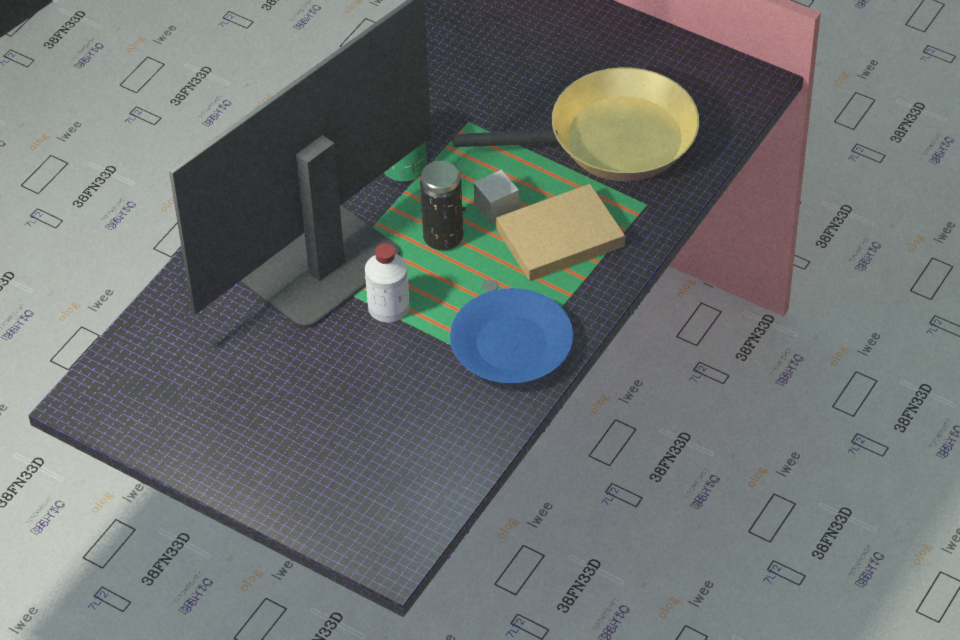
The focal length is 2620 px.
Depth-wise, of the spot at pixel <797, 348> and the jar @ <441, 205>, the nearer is the jar @ <441, 205>.
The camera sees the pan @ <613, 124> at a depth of 4.32 m.
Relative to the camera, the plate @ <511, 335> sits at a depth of 4.03 m.
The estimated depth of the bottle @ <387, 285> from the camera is 3.99 m.
